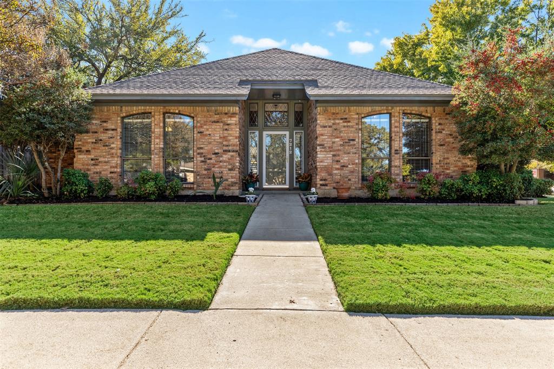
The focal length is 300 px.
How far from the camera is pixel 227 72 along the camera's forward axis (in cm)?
1132

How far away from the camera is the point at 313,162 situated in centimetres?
1006

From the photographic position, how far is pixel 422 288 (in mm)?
3203

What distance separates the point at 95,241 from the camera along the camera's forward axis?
4.79m

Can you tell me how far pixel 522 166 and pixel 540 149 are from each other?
2928mm

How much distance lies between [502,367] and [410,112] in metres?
8.79

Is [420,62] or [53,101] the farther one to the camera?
[420,62]

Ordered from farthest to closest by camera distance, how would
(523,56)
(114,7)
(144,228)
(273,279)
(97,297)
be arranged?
(114,7) > (523,56) > (144,228) > (273,279) > (97,297)

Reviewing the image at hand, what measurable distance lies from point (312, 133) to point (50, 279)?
27.1ft

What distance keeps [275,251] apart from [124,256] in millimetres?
2123

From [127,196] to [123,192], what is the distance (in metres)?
0.16

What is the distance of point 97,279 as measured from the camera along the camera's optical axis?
336 centimetres

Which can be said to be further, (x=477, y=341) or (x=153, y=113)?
(x=153, y=113)

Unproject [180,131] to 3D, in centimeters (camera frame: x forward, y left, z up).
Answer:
(968, 315, 174)

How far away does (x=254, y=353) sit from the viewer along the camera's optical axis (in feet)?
7.22

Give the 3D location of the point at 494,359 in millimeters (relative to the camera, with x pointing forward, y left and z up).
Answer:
(2143, -1570, -1262)

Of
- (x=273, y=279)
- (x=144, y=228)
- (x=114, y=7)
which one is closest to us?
(x=273, y=279)

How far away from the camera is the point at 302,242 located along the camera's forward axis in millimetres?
4980

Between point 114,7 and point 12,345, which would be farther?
point 114,7

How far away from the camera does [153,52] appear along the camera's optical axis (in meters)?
19.5

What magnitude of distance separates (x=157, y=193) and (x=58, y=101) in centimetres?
366

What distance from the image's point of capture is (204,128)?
373 inches

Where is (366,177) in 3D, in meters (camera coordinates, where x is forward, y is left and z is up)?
(9.66, -2.91, 0.24)
